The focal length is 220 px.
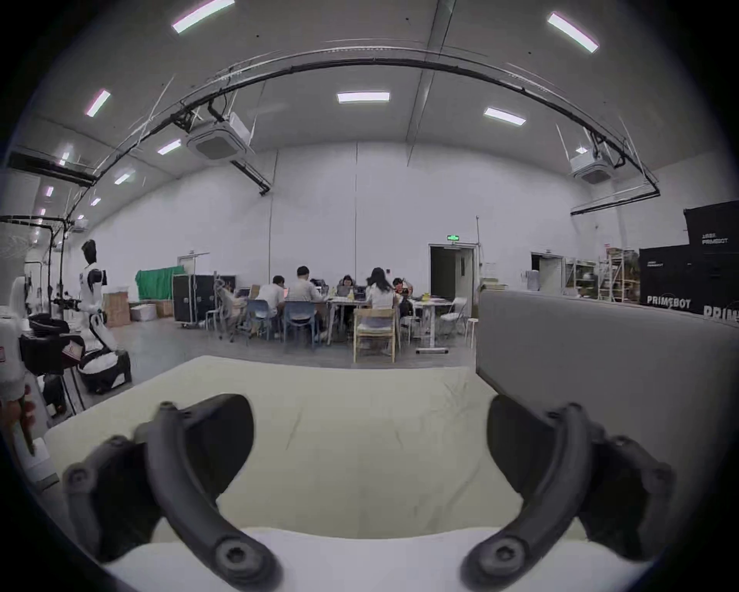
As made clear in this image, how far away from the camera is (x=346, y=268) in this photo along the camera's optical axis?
609.9 centimetres

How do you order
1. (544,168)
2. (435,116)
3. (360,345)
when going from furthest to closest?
1. (544,168)
2. (435,116)
3. (360,345)

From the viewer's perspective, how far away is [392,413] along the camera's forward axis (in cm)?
85.3

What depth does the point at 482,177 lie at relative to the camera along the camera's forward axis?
586.8 centimetres

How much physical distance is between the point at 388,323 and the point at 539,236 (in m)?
6.904

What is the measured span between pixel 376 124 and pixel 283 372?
6.629 m

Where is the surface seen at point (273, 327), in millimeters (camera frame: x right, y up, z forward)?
(-1846, -588, 3946)

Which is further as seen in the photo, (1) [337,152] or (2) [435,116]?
(1) [337,152]

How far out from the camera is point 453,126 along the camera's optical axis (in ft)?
15.716

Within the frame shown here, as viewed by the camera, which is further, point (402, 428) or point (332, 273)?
point (332, 273)

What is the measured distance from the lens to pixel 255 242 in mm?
6059

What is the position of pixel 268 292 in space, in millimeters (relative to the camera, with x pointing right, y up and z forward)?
(-1664, 67, 3364)

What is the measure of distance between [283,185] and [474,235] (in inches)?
240.02

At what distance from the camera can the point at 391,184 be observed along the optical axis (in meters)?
5.930

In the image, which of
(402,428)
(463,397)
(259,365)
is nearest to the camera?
(402,428)

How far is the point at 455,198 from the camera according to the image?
5.939m

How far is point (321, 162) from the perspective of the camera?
589.7 cm

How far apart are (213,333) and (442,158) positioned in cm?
795.3

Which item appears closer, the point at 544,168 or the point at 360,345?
the point at 360,345

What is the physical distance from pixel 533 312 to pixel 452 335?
3902mm

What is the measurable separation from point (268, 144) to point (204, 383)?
24.476ft

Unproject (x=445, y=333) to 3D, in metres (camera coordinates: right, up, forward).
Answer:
(1.644, -0.788, 4.488)

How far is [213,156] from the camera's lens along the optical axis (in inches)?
106.04
